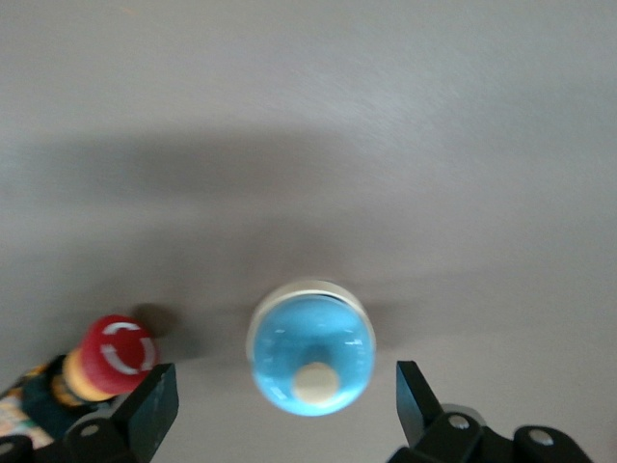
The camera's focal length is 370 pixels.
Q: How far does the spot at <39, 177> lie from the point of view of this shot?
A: Around 17.4 centimetres.
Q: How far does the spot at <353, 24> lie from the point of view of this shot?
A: Around 16.3 centimetres.
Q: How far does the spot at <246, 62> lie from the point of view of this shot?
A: Around 16.5 centimetres.
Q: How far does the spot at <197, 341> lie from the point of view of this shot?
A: Around 19.7 centimetres.
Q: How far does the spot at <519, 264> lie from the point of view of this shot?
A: Around 19.2 centimetres.
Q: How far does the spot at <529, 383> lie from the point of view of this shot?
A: Around 20.9 centimetres.
